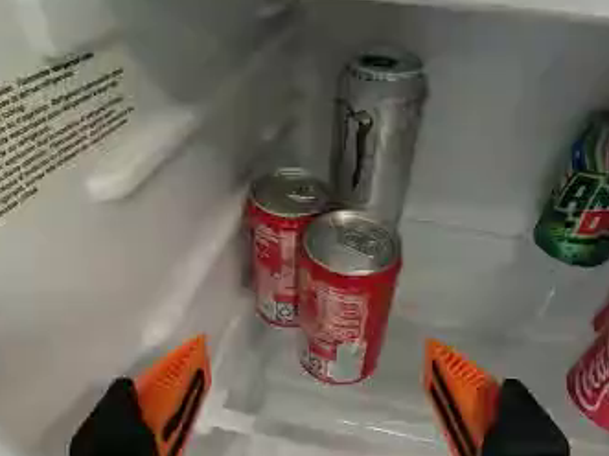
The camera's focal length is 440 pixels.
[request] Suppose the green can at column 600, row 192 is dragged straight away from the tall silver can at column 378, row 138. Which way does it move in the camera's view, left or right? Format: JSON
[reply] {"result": "right"}
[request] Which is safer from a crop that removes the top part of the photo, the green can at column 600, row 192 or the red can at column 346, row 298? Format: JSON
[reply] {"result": "the red can"}
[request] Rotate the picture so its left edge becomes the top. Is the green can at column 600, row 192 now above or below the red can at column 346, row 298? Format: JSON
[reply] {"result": "below"}
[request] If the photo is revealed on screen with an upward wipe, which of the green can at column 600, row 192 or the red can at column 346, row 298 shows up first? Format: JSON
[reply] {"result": "the red can"}
